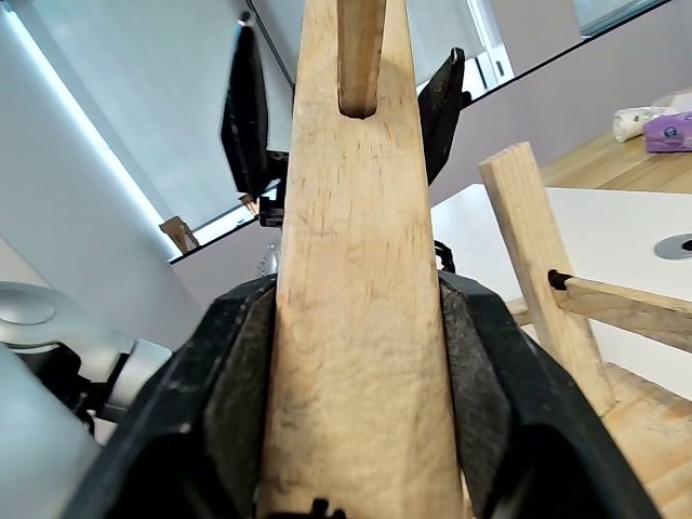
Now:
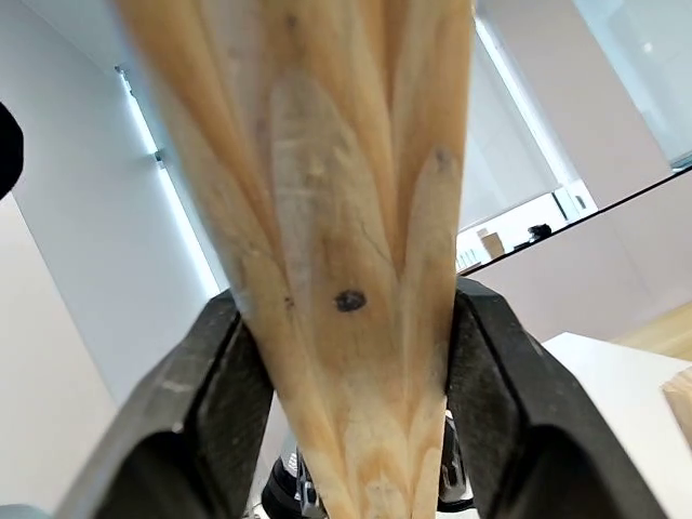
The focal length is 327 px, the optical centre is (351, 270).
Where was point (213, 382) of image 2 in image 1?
on the gripper
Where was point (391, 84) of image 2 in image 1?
out of view
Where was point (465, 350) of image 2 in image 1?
on the gripper
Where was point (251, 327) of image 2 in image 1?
on the gripper
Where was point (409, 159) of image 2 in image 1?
out of view
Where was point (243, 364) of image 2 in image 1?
on the gripper
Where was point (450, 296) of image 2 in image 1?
on the gripper
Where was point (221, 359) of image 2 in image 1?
on the gripper
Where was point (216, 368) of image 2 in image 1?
on the gripper
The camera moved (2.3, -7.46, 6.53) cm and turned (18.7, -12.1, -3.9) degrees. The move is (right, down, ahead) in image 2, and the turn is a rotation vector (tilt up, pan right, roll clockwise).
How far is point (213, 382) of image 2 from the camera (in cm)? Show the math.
In image 1: it moves with the camera, so can't triangulate
Depth ≈ 5.6 cm
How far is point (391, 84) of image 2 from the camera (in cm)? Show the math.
In image 1: out of view, so can't triangulate
Depth ≈ 5.3 cm
